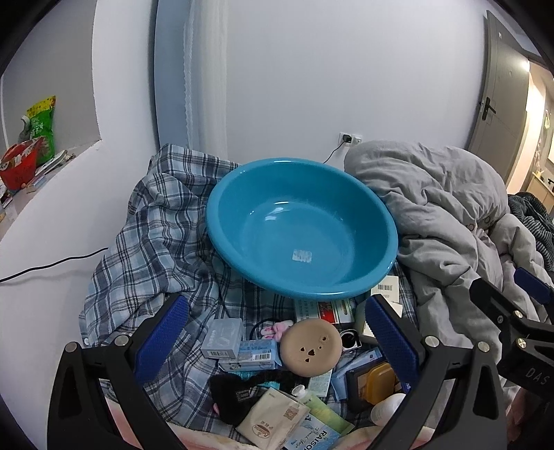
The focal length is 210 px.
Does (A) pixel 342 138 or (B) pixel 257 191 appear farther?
(A) pixel 342 138

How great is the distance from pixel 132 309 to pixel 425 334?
413 mm

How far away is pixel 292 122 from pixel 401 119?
0.780 meters

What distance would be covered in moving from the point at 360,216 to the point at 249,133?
3.660ft

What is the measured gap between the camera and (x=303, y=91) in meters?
1.082

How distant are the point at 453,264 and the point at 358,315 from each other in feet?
0.608

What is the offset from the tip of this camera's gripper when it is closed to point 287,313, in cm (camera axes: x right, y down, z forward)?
(1.8, 8.8, 18.4)

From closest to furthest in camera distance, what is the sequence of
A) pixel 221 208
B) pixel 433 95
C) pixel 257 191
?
1. pixel 221 208
2. pixel 257 191
3. pixel 433 95

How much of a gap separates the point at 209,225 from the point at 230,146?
1.215 meters

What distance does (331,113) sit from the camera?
46.15 inches

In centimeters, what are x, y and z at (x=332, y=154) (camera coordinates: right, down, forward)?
(39.0, -55.1, 138.1)

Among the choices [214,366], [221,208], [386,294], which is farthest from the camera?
[221,208]

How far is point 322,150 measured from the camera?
4.474ft

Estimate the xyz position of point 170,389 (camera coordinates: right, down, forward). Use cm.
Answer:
(-13.4, 19.6, 19.0)

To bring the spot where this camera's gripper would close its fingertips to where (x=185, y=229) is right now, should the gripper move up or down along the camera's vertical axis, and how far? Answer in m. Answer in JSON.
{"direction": "up", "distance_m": 0.043}

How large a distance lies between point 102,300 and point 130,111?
59.6cm

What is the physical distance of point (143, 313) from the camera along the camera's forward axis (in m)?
0.224

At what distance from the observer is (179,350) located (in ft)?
0.777

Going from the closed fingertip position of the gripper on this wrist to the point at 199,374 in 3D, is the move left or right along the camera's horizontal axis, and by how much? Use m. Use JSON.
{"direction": "left", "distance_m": 0.099}

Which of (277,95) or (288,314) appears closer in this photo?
(288,314)

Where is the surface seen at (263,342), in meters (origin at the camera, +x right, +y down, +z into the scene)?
(-0.018, 0.145, 0.259)

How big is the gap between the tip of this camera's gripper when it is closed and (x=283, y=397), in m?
0.161

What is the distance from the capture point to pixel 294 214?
0.485m

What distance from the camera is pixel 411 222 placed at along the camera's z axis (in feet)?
1.095

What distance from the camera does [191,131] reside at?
0.696 m

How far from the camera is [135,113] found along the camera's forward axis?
0.502m

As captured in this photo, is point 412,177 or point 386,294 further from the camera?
point 412,177
